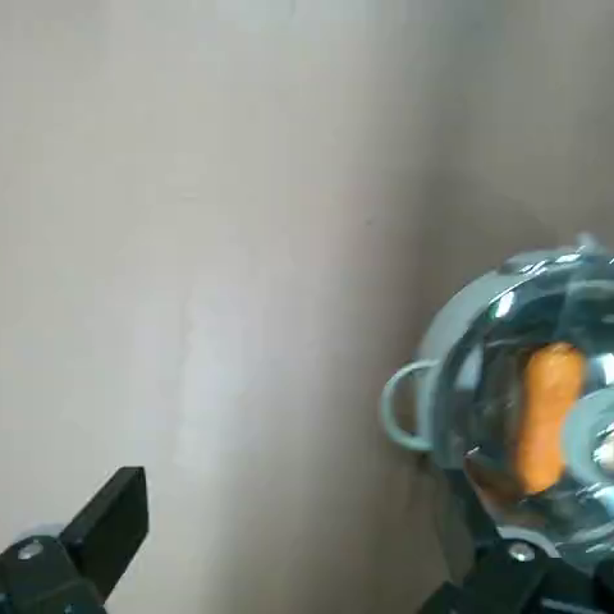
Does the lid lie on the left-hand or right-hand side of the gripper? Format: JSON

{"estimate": "right"}

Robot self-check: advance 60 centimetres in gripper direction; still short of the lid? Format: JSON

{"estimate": false}

